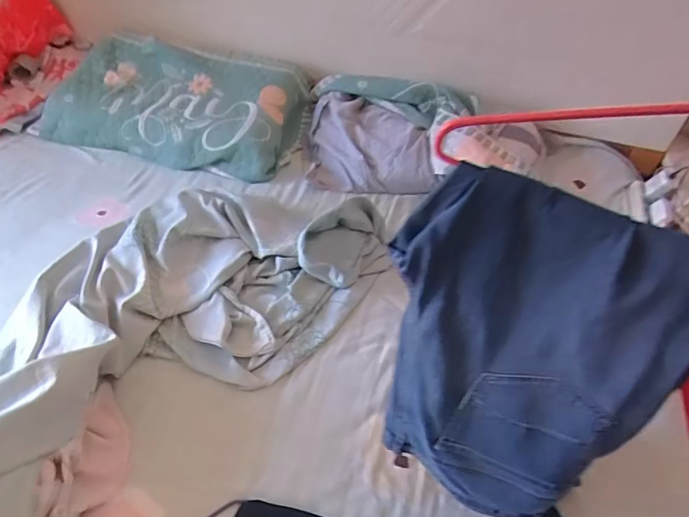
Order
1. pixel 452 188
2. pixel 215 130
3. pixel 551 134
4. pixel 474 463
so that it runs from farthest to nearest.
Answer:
pixel 551 134 → pixel 215 130 → pixel 474 463 → pixel 452 188

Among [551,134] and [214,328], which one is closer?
[214,328]

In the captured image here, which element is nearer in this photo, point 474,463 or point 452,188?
point 452,188

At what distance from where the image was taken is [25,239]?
0.98 m

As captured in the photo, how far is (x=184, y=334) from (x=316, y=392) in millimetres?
252

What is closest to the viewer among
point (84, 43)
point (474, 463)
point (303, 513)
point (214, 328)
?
point (474, 463)

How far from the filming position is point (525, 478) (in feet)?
1.86

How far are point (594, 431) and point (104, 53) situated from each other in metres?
1.31

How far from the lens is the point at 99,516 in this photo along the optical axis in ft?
2.10

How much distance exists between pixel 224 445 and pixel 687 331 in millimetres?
609

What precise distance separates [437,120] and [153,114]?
0.66 meters

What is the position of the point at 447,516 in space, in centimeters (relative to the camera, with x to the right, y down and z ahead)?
(14.4, 36.2, 68.0)

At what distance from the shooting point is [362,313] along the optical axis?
0.91 meters

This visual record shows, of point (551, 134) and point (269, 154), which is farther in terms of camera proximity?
point (551, 134)

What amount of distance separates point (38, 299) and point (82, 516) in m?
0.34

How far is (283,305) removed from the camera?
87.4 centimetres

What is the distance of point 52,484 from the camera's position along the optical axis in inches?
23.54

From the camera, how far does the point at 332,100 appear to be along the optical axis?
1.23 meters

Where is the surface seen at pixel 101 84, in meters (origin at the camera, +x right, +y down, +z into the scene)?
(-0.599, -0.427, 1.203)

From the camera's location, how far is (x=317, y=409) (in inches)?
30.89

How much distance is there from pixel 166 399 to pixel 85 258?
0.32m

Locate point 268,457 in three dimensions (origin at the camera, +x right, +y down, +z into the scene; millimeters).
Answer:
(-116, 300, 725)

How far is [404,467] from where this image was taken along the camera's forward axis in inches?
28.85
